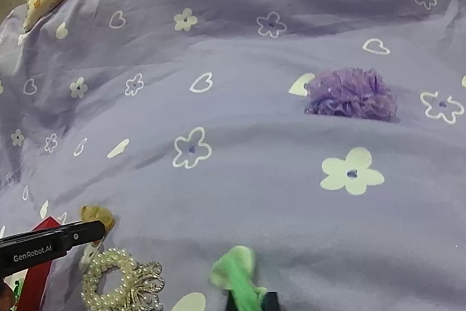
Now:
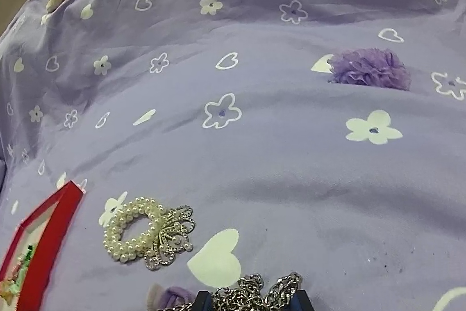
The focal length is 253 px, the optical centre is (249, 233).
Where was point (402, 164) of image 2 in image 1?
[381, 219]
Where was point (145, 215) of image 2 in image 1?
[118, 267]
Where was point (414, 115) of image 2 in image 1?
[399, 153]
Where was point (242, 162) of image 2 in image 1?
[210, 213]
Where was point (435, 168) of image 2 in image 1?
[419, 223]
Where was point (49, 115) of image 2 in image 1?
[30, 138]
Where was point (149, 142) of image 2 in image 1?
[122, 180]
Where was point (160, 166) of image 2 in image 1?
[131, 210]
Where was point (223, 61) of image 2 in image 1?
[197, 83]
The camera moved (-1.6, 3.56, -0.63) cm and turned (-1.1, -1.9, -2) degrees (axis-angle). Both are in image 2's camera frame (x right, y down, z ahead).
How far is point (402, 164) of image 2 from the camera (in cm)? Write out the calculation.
In image 1: (381, 219)
Lens distortion: too large to triangulate
Depth by eye ≈ 13.2 cm
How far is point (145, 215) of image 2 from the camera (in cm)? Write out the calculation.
In image 1: (118, 267)
Lens distortion: too large to triangulate
Depth by eye ≈ 20.0 cm
